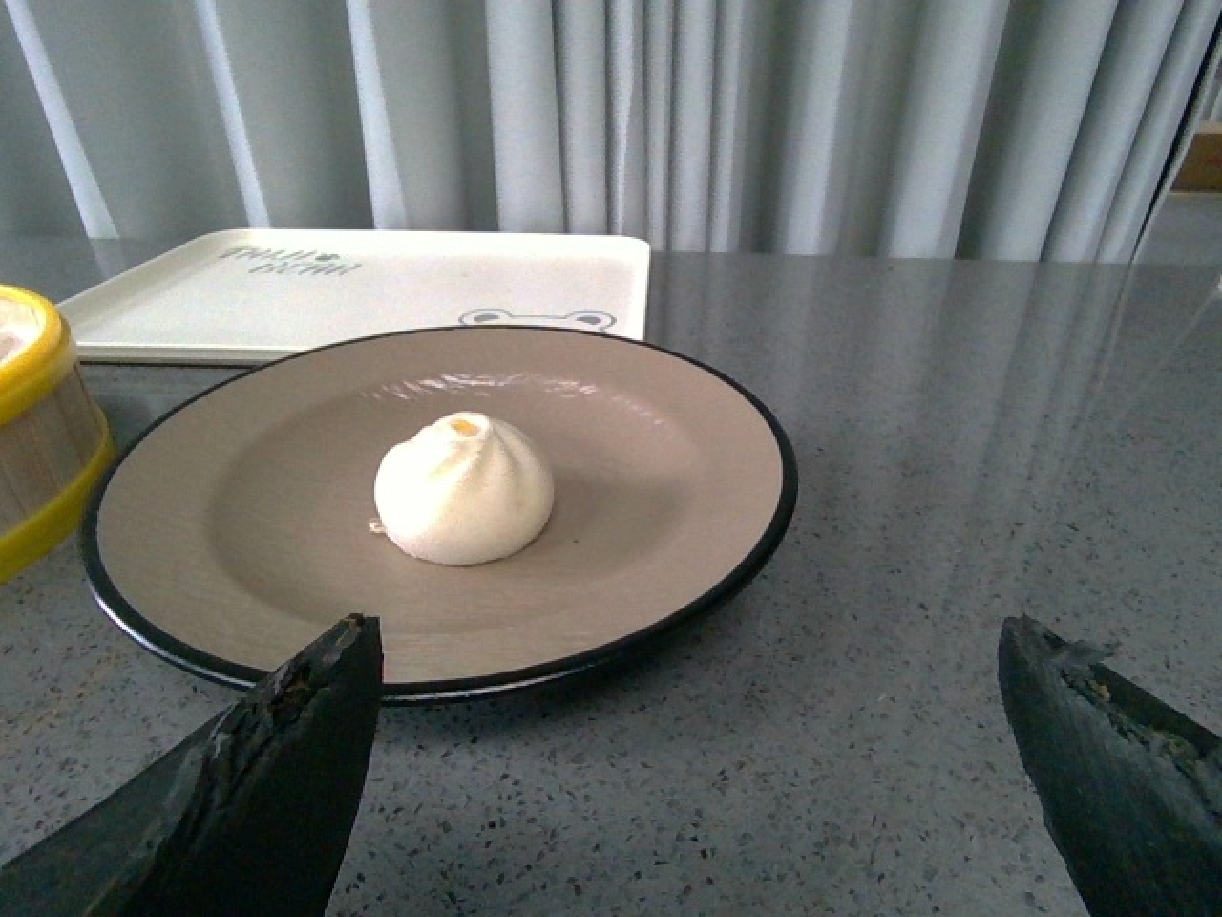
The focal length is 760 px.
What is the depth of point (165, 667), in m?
0.230
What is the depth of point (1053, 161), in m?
0.613
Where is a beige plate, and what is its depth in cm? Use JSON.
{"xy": [650, 499], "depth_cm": 26.8}
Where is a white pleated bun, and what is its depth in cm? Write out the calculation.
Pixel: (464, 495)
Edges: (390, 537), (538, 449)
Size in pixels = sqrt((538 - 390)^2 + (537 - 449)^2) = 172 px
Physical size ≈ 5.4 cm
Distance = focal length * physical size / size in pixels = 760 * 5.4 / 172 = 23.9 cm
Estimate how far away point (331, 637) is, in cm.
9.1
